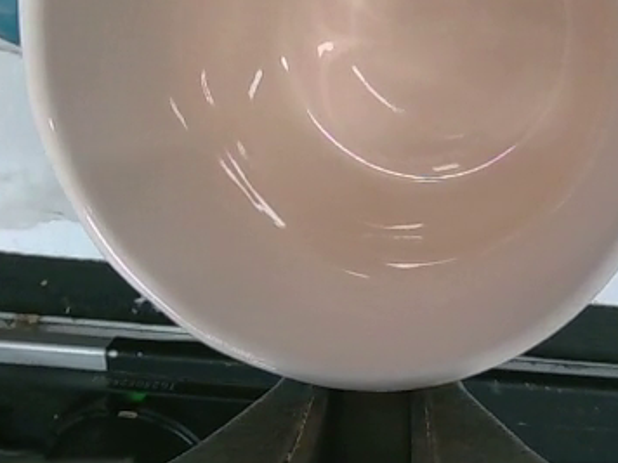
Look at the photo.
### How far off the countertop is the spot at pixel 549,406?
around 0 millimeters

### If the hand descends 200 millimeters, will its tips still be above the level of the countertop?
no

